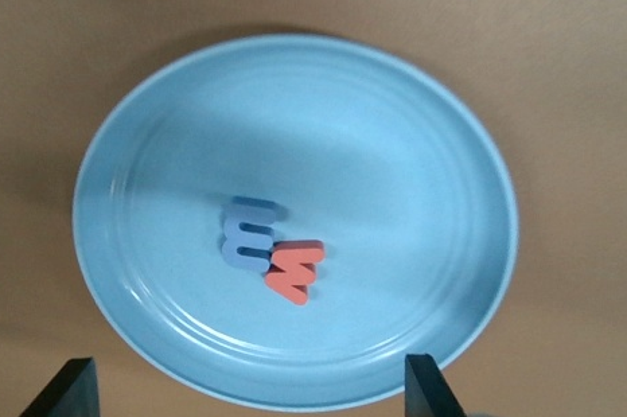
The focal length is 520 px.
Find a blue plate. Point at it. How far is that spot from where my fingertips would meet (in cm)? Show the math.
Where the fingertips would meet: at (252, 362), depth ≈ 16.4 cm
Blue plate: at (378, 167), depth ≈ 23.5 cm
Ahead = object depth - fingertip depth = 23.5 - 16.4 = 7.1 cm
Right of the fingertips ≈ 5.2 cm
Down from the fingertips ≈ -6.2 cm
Total distance = √(ahead² + right² + down²) = √(7.1² + 5.2² + (-6.2)²) = 10.8 cm
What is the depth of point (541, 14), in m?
0.206
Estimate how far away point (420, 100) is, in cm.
21.2
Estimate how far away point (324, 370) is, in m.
0.279
